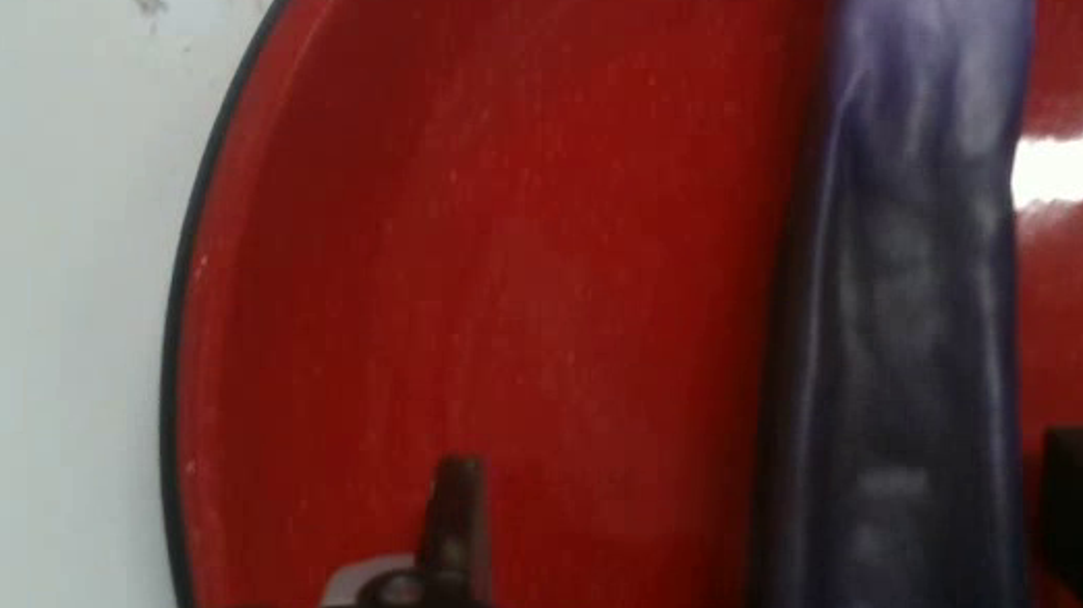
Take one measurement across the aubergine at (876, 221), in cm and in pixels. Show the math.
Actual size ≈ 3.1 cm
Endpoints: (791, 220), (1013, 223)
Apparent size = √((1013 − 791)² + (223 − 220)²) = 222 px
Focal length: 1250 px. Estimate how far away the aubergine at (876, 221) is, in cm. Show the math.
Distance = focal length × actual size ÷ apparent size = 1250 × 3.1 ÷ 222 = 17.5 cm
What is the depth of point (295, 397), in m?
0.193
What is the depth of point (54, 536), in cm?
21.3
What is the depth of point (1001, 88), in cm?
18.3
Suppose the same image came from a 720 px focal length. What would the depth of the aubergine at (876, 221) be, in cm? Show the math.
Distance = focal length × actual size ÷ apparent size = 720 × 3.1 ÷ 222 = 10.1 cm
